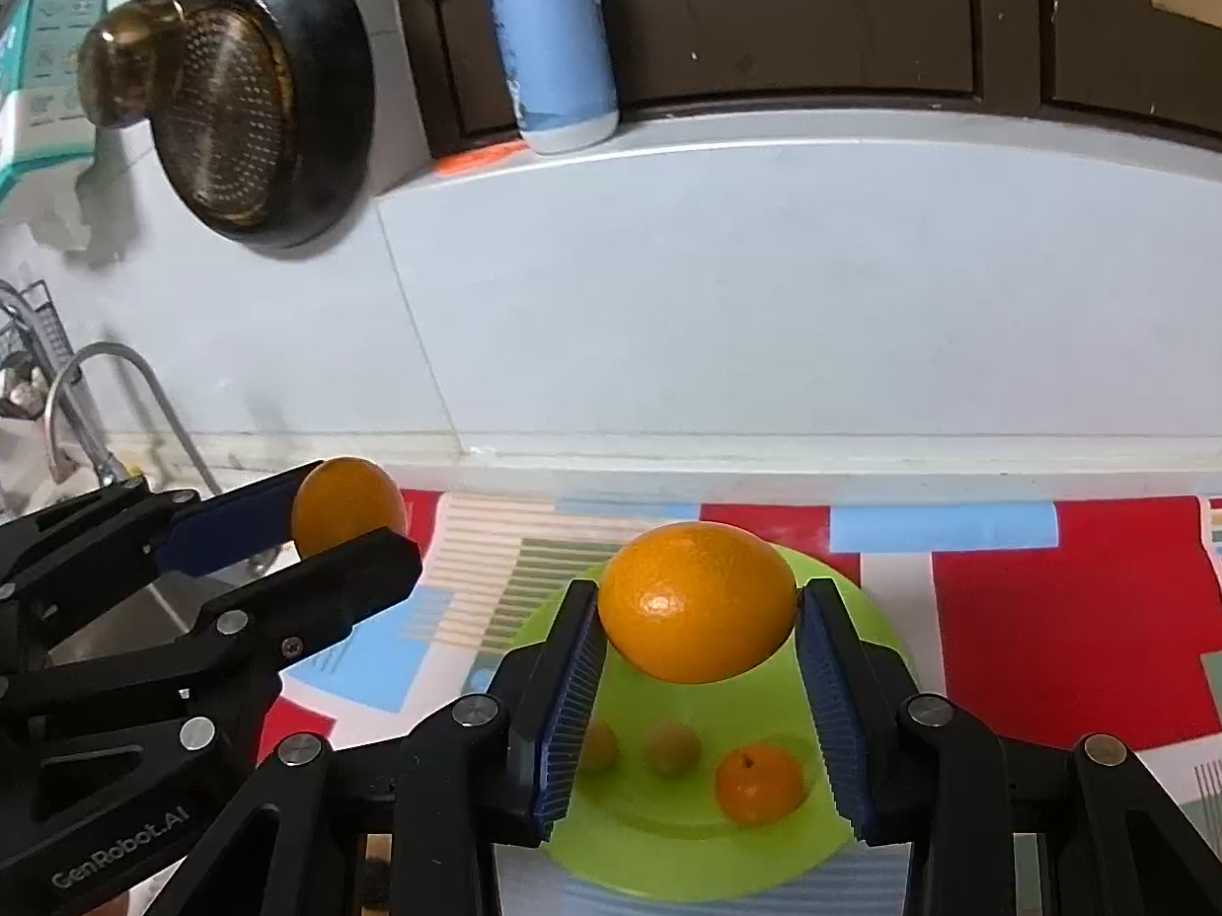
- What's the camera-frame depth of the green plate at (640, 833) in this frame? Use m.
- 0.238m
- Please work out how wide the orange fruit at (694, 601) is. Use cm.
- 3.5cm
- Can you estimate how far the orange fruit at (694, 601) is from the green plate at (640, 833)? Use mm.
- 213mm
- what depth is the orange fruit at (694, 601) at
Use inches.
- 3.9in
